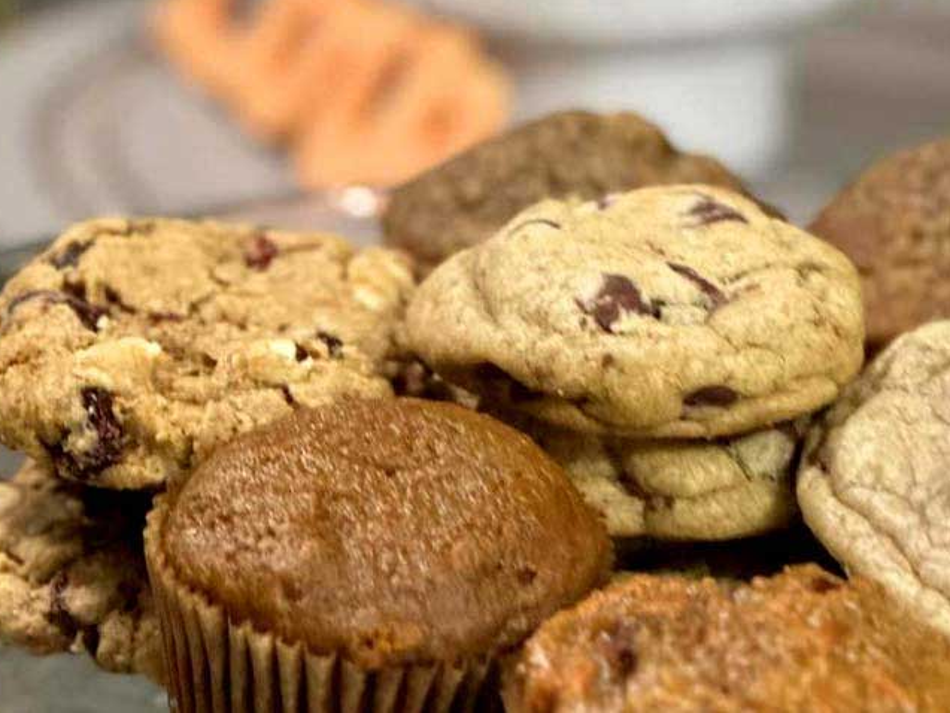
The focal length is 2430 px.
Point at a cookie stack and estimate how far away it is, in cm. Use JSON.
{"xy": [653, 351], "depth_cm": 37.9}
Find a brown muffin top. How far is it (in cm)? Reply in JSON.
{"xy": [387, 534], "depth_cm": 36.1}
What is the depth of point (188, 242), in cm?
43.1
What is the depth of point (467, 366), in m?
0.387
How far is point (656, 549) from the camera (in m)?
0.405
